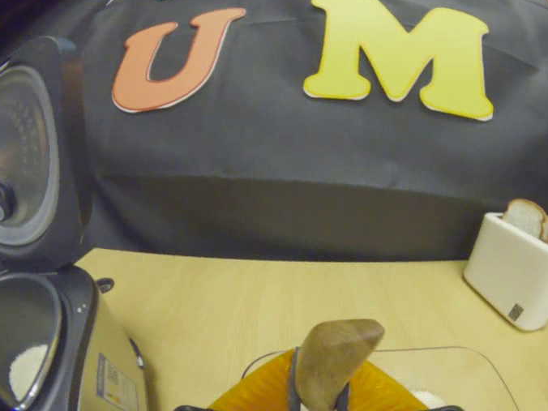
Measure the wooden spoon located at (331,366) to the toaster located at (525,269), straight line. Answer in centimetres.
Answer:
Roughly 43.2 centimetres.
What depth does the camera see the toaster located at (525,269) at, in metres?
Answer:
Roughly 0.271 metres.
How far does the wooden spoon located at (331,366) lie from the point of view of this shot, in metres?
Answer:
Roughly 0.070 metres.
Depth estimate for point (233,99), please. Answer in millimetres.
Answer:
Roughly 487 millimetres.
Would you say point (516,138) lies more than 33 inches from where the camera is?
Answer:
No.
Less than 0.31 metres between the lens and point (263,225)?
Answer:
No.
